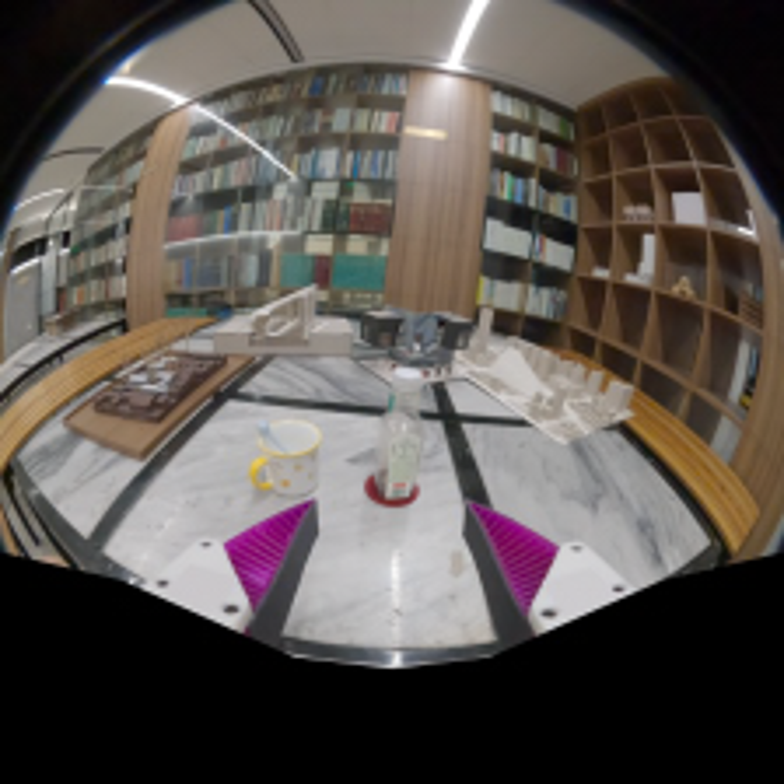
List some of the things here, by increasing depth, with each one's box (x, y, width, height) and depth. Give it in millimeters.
- clear glass bottle: [374, 368, 50, 132], 414 mm
- yellow and white mug: [248, 420, 74, 77], 422 mm
- white architectural model: [455, 318, 179, 126], 992 mm
- white architectural model: [214, 287, 140, 70], 1101 mm
- wooden bookshelf: [164, 66, 246, 246], 2084 mm
- wooden bookshelf: [476, 84, 136, 252], 2438 mm

